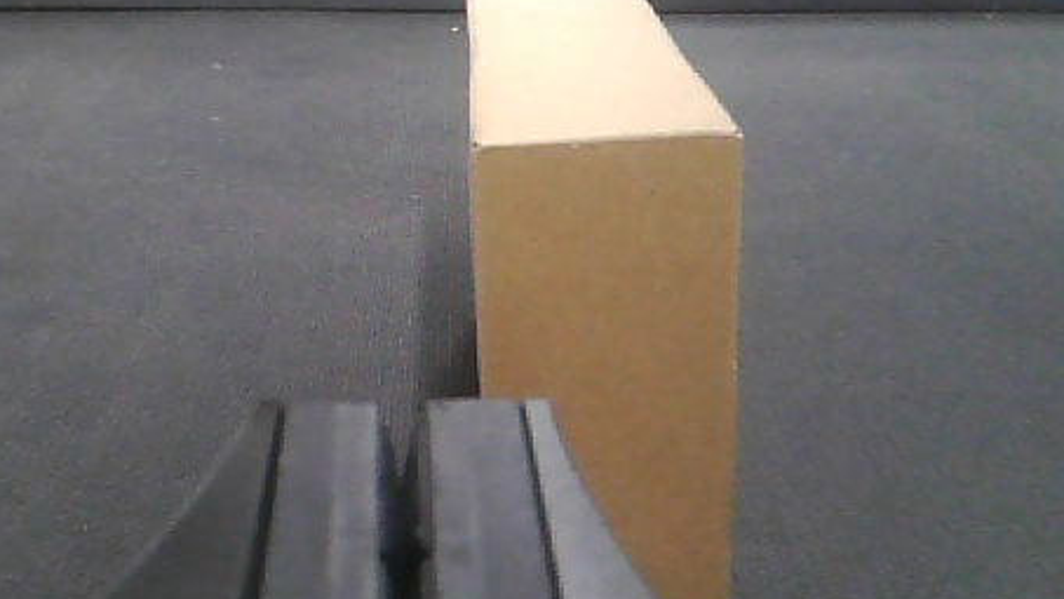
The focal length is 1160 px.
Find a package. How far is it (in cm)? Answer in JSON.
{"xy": [607, 151], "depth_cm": 23.1}
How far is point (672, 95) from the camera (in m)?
0.25
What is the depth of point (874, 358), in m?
0.45
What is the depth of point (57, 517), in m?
0.36
